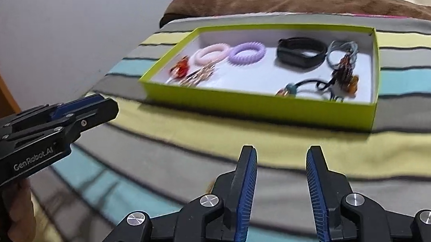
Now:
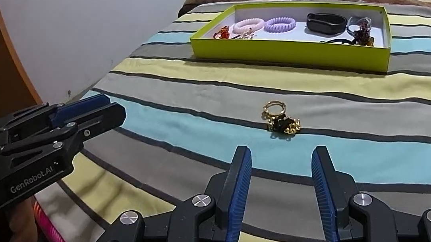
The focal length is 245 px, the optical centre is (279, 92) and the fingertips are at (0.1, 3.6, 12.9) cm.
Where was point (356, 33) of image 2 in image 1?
[335, 71]
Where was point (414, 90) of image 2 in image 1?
[405, 160]
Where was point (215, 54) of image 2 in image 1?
[168, 99]
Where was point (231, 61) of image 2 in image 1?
[186, 108]
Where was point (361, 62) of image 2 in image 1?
[337, 120]
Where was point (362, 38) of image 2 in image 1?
[341, 79]
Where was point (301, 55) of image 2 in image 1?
[262, 108]
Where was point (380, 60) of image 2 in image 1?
[362, 118]
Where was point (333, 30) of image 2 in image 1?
[308, 63]
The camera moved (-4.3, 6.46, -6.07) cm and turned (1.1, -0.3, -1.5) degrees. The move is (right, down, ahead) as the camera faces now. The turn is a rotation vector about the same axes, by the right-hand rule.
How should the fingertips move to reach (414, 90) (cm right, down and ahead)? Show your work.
Match in image 1: (405, 160)
Lens distortion: too large to triangulate
Estimated depth ≈ 23.6 cm
Right of the camera ≈ 14.5 cm
Down from the camera ≈ -0.3 cm
Offset = (right, down, depth) − fingertips = (14.5, -0.3, 23.6) − (0.1, 3.6, 12.9) = (14.4, -3.9, 10.7) cm
Between the fingers? no
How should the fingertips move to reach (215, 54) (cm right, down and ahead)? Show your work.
Match in image 1: (168, 99)
Lens distortion: small
Without the rotation = (168, 99) rotated by (-1.1, 0.3, 1.5) degrees = (169, 101)
Disparity in y = 101 − 54 = 47 px
Pixels from centre = 101 − 92 = 9 px
Depth = (focal length × move down − pixels from centre × move ahead) ÷ disparity = (245 × 6.46 − 9 × (-6.07)) ÷ 47 = (1582.7 − (-54.63)) ÷ 47 = 1637.33 ÷ 47 = 34.8 cm
Right of the camera ≈ -9.4 cm
Down from the camera ≈ -5.6 cm
Offset = (right, down, depth) − fingertips = (-9.4, -5.6, 34.8) − (0.1, 3.6, 12.9) = (-9.5, -9.2, 21.9) cm
Between the fingers? no
